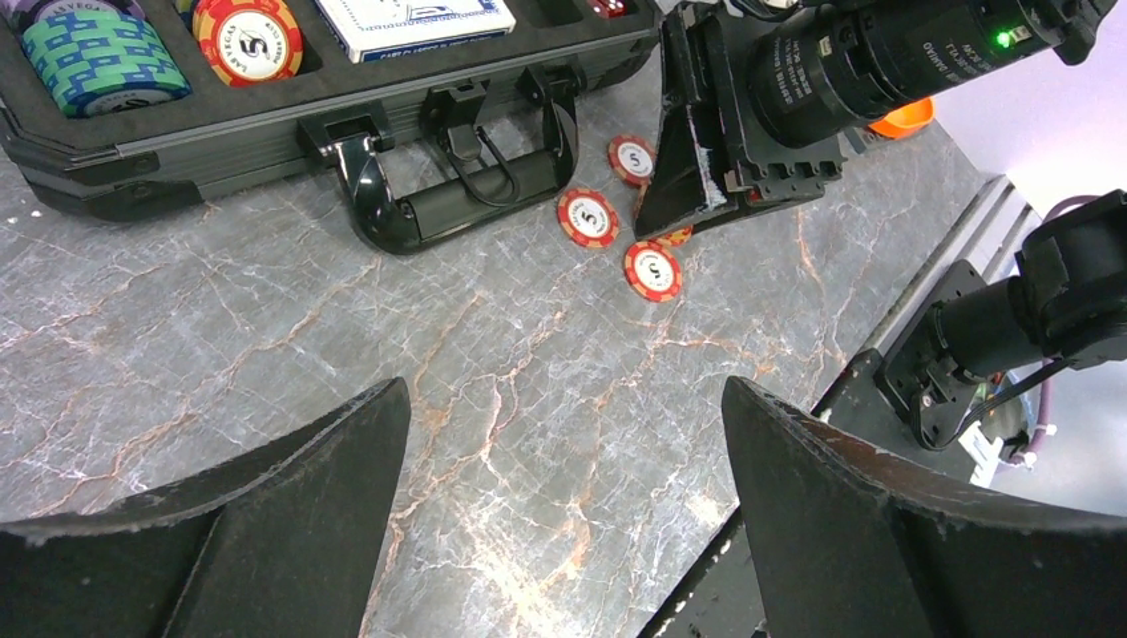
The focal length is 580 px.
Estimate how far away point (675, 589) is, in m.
0.281
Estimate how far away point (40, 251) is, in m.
0.217
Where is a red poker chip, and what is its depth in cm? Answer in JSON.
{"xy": [585, 213], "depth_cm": 33.9}
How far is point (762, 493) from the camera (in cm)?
11.8
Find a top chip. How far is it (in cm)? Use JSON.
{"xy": [631, 153], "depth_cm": 37.7}
